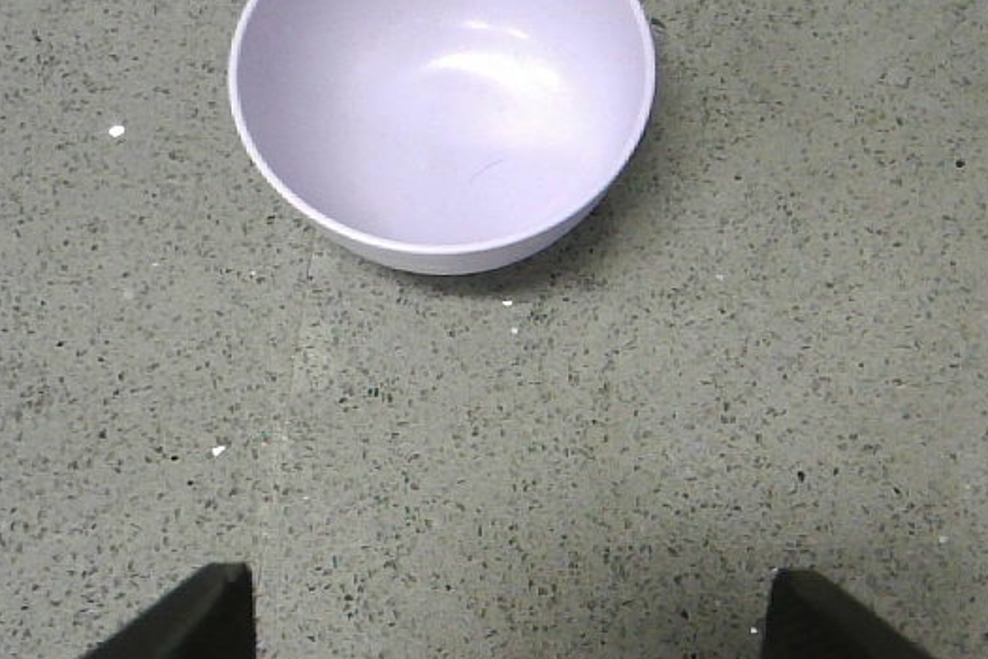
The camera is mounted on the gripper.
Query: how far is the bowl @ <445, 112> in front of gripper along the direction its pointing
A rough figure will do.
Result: About 258 mm
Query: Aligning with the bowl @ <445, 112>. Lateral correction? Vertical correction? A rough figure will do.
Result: Left 23 mm, up 47 mm
